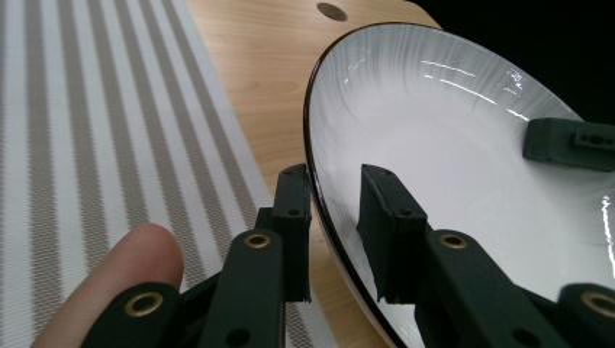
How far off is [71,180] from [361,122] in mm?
178

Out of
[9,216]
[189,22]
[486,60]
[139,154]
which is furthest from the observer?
[189,22]

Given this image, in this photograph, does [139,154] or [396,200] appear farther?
[139,154]

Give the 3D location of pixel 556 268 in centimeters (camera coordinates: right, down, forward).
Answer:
(12.3, 4.7, 15.4)

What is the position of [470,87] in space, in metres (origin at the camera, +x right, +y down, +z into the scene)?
(0.104, -0.055, 0.200)

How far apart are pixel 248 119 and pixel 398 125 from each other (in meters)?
0.145

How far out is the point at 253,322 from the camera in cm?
4.9

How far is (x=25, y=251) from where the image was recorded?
0.162m

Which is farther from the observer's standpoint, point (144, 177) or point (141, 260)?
point (144, 177)

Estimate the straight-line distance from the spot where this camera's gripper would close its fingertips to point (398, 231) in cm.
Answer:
4.2

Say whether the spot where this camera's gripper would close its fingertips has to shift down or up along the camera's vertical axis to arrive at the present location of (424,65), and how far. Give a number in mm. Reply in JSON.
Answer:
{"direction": "up", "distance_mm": 73}

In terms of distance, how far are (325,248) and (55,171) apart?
7.06 inches

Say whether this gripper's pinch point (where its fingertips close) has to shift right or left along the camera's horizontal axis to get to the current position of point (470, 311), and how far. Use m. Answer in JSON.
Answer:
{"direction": "right", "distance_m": 0.017}

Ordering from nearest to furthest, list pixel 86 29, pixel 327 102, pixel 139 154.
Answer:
pixel 327 102 → pixel 139 154 → pixel 86 29

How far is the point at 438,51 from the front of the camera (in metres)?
0.191

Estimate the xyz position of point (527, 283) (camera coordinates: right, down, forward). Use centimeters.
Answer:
(9.9, 4.9, 14.1)

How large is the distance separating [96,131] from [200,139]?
6.9 cm

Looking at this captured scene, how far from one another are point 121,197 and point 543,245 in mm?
243

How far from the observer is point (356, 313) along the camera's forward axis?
0.674 feet

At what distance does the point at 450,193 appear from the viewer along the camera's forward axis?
0.537 ft

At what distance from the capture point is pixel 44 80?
8.88 inches

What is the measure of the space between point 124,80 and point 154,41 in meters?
0.064

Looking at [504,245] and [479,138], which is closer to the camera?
[504,245]

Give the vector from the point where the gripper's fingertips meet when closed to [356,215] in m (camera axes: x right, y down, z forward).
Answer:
(0.008, 0.007, 0.000)

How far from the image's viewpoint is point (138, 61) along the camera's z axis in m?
0.269

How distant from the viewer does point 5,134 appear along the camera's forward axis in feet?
0.635

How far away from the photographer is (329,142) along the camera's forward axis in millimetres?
133
